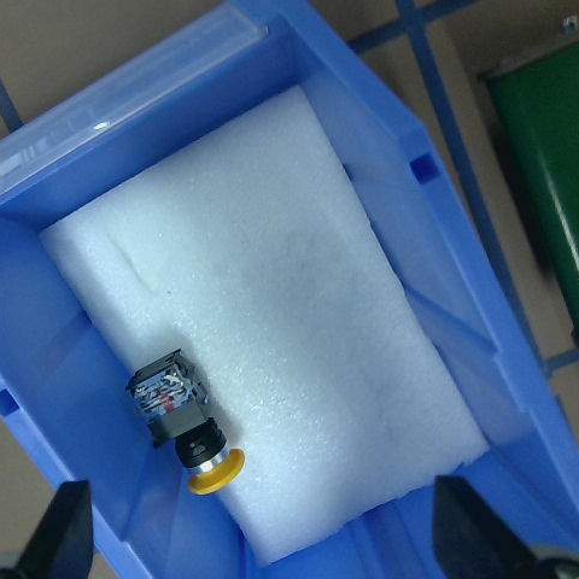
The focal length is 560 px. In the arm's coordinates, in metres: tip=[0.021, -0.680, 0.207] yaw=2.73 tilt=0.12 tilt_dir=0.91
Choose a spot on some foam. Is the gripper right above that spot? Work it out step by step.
Foam: pixel (237, 253)
Where the gripper would land: (243, 323)
Gap right in the picture ≈ -0.003 m
Gap up in the picture ≈ 0.042 m
Picture right, in the arm's axes = (cos(yaw), sin(yaw)) = (cos(2.73), sin(2.73)) = (-0.916, 0.400)
Picture up, in the arm's axes = (-sin(yaw), cos(yaw)) = (-0.400, -0.916)
Move = gap right × picture right + gap up × picture up = -0.003 × (-0.916, 0.400) + 0.042 × (-0.400, -0.916) = (-0.014, -0.040) m
Goal = tip + move = (0.021, -0.680) + (-0.014, -0.040) = (0.007, -0.720) m
Distance to move = √((-0.014)² + (-0.040)²) = 0.042 m
Lined up (within 0.02 m)? 0.042 ≥ 0.02, so no
